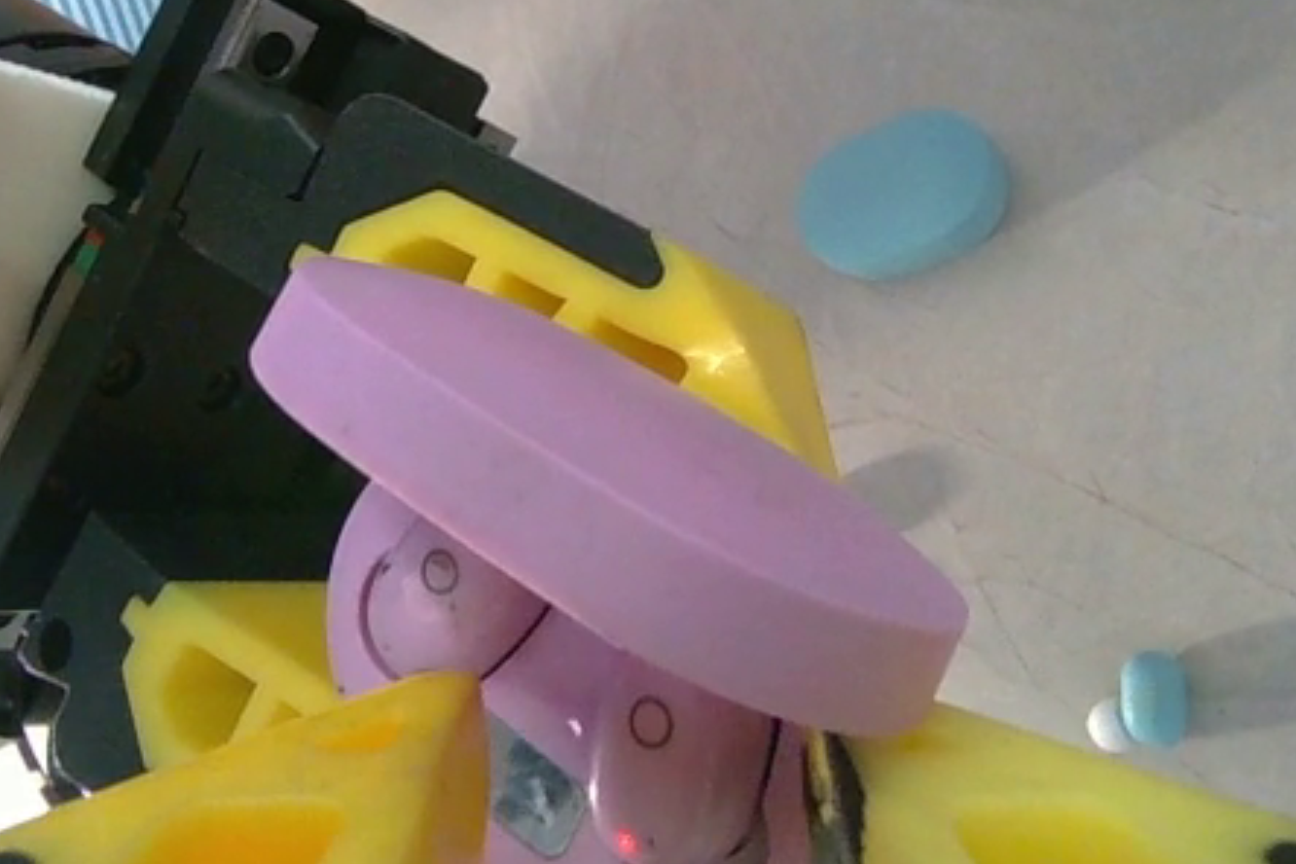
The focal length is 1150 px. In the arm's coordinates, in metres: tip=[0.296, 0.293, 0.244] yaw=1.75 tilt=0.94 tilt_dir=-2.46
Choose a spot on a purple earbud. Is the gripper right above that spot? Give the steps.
Purple earbud: pixel (445, 611)
Spot straight below the gripper: (651, 734)
Gap right in the image: about -0.021 m
Gap up in the image: about 0.011 m
Image right, in the arm's axes = (cos(yaw), sin(yaw)) = (cos(1.75), sin(1.75)) = (-0.178, 0.984)
Image up, in the arm's axes = (-sin(yaw), cos(yaw)) = (-0.984, -0.178)
Move = gap right * image right + gap up * image up = -0.021 * (-0.178, 0.984) + 0.011 * (-0.984, -0.178) = (-0.007, -0.023) m
Target = tip + move = (0.296, 0.293) + (-0.007, -0.023) = (0.289, 0.270) m
Length of the move = sqrt((-0.007)^2 + (-0.023)^2) = 0.024 m
Lined up (within 0.02 m)? 0.024 >= 0.02, so no
